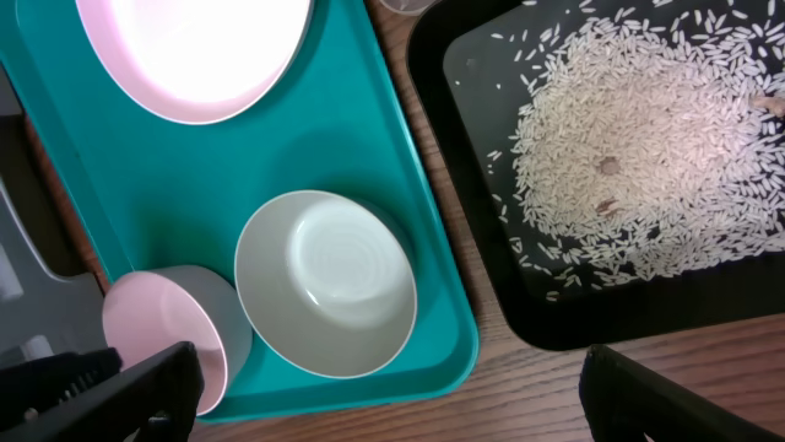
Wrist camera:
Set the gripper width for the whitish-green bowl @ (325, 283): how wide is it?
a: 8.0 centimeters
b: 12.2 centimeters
b
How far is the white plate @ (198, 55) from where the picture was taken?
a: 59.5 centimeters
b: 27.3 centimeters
b
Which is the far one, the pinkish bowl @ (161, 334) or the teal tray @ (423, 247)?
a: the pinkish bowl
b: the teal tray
a
